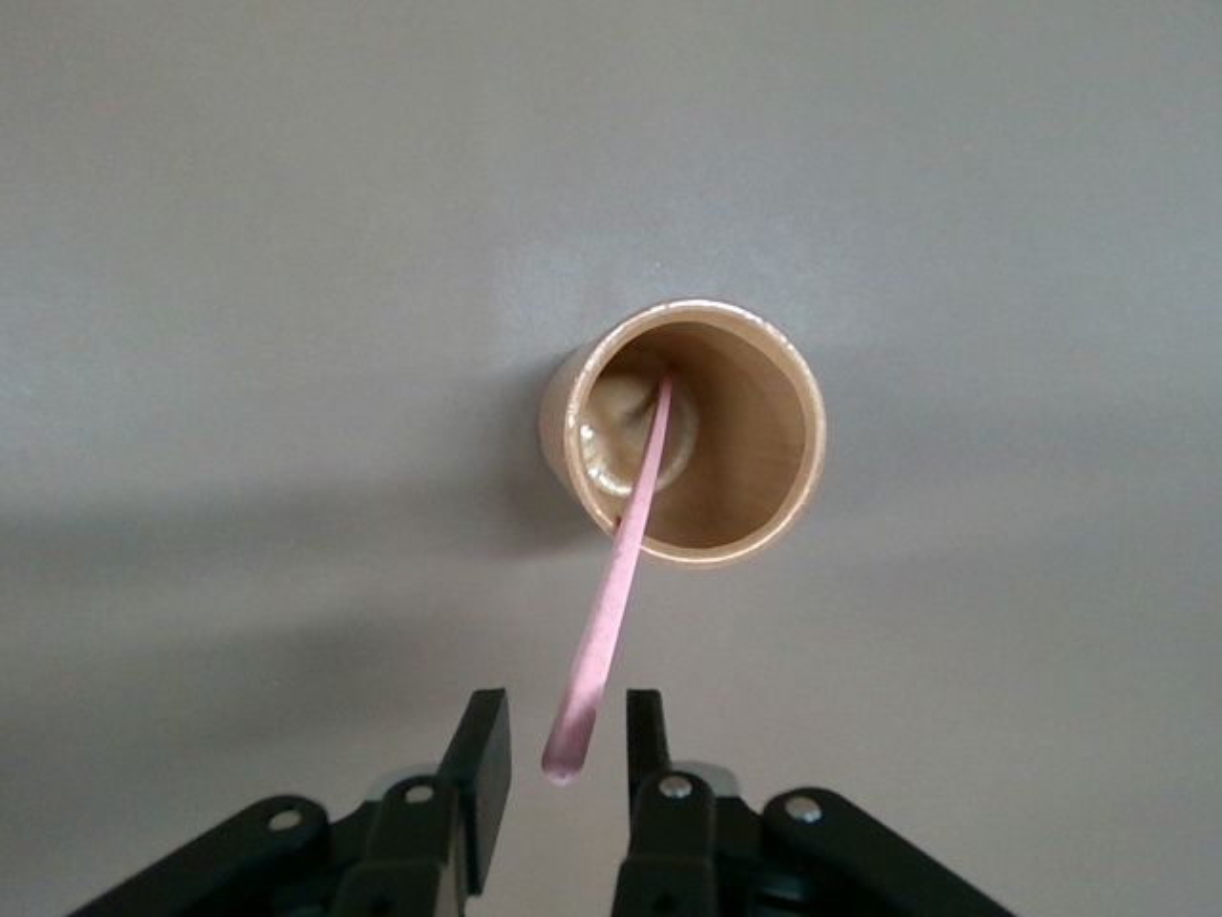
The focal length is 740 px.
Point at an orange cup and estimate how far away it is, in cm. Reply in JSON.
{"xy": [755, 518], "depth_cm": 23.8}
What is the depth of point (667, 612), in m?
0.34
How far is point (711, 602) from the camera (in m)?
0.35
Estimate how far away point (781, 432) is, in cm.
24.1
